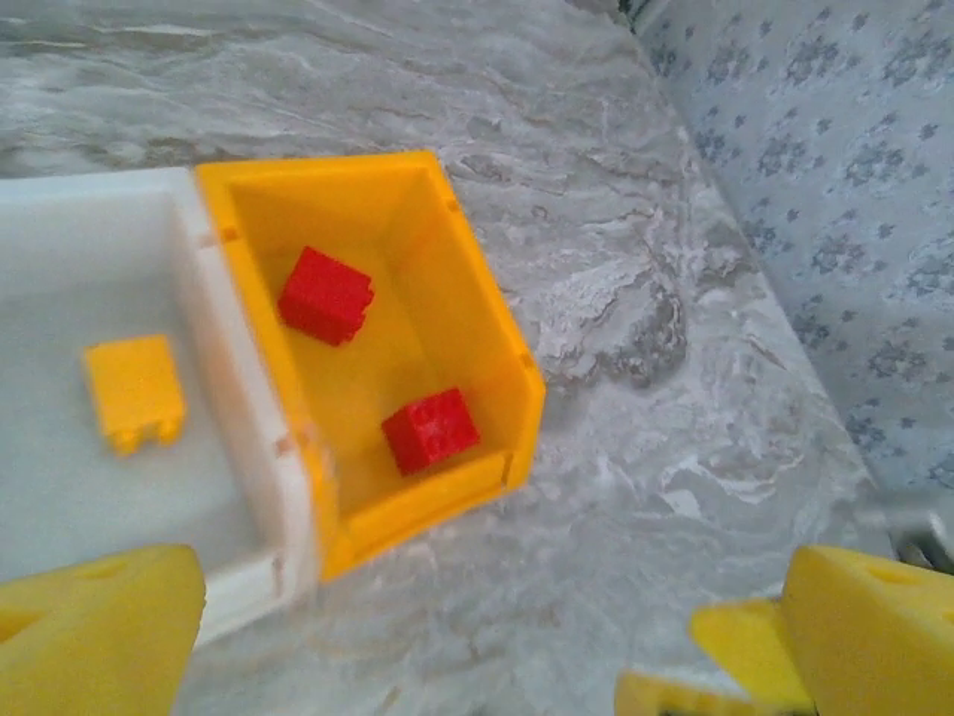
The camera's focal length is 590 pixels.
Is the white bin seen at (90,237)'s pixel x-coordinate less than half the image width? yes
In an image editor, if I drag the yellow brick seen at (134,391) horizontally until it overlaps the gripper, which direction, right or left, do I drag? right
